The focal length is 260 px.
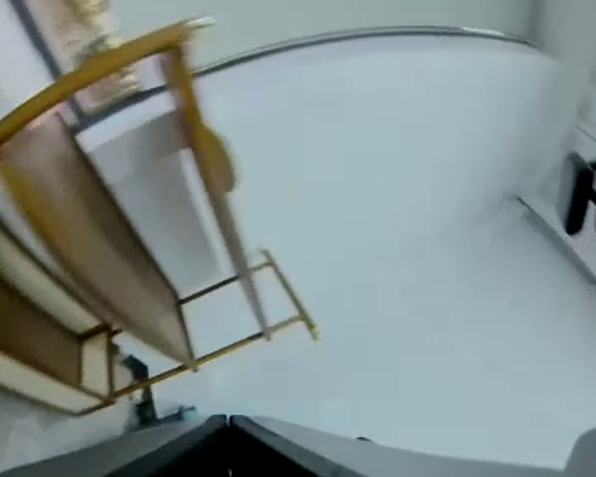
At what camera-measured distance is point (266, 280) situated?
3.425ft

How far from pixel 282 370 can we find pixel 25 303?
1.02 meters

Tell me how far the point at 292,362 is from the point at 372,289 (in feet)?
1.84

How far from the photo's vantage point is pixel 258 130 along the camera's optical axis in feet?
2.09

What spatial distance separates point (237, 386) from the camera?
1.01 metres

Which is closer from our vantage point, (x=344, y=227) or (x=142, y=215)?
(x=142, y=215)

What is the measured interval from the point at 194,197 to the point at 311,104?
0.38 meters

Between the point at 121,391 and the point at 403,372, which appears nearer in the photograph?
the point at 121,391

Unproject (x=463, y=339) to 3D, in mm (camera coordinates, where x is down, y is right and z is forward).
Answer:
(450, 832, 1174)

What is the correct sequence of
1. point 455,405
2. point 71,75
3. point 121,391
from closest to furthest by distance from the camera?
point 71,75
point 121,391
point 455,405

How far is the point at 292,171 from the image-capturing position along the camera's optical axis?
0.77 metres

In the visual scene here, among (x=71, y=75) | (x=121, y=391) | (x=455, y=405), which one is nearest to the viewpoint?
(x=71, y=75)

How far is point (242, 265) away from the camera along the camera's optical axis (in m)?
0.43

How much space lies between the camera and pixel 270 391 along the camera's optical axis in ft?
3.32

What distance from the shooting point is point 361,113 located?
74.6 centimetres

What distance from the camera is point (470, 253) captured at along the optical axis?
58.81 inches

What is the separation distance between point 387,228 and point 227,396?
1031 millimetres

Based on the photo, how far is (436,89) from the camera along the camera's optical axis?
80.1 cm

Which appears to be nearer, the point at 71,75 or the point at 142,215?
the point at 71,75

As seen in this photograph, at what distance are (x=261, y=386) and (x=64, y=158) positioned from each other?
3.563 ft

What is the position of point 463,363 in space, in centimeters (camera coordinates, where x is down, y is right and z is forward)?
(54.1, 80.9, 110.0)

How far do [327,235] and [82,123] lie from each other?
888mm

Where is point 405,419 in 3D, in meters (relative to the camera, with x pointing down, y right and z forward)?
(0.733, 0.498, 0.956)
